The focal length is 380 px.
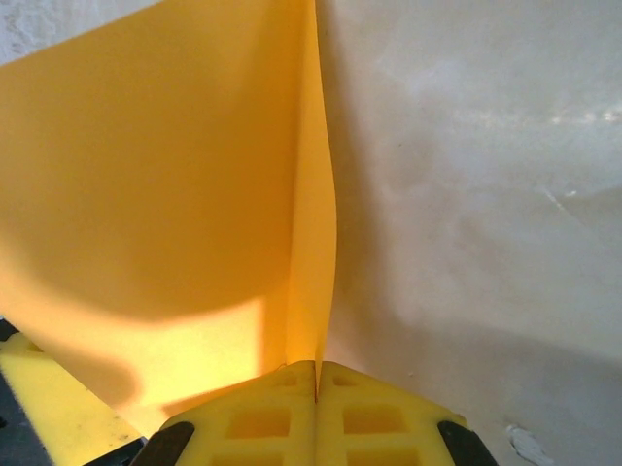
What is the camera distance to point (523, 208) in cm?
5.8

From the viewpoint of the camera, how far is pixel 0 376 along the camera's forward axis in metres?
0.120

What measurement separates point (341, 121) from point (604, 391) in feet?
0.211

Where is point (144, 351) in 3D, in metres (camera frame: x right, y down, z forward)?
(-0.048, 0.033, 0.109)

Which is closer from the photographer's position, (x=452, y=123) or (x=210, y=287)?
(x=452, y=123)

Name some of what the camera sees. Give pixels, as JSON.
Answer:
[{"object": "paper", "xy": [146, 194]}]

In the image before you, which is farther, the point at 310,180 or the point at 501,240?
the point at 310,180

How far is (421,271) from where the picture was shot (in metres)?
0.074

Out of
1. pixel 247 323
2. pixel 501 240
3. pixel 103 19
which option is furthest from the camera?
pixel 103 19

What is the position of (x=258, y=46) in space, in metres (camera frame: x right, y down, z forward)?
(-0.011, -0.041, 0.082)

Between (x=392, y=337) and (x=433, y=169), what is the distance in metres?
0.039

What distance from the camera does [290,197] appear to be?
0.096m

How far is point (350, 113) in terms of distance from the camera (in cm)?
7.8

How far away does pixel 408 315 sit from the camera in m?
0.080

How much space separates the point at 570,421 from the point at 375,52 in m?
0.071

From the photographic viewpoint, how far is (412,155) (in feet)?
0.228

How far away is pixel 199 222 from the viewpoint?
0.313 ft
